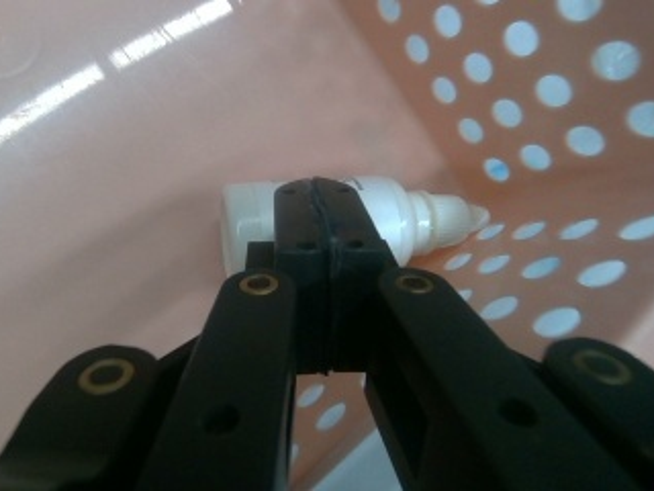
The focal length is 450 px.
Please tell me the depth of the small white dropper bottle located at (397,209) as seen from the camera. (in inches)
4.9 inches
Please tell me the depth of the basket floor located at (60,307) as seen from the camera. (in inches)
4.8 inches
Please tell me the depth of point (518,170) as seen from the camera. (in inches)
5.5 inches
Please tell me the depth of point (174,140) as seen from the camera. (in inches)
5.3 inches
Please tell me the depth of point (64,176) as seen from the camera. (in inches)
4.8 inches
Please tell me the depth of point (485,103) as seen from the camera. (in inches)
5.2 inches
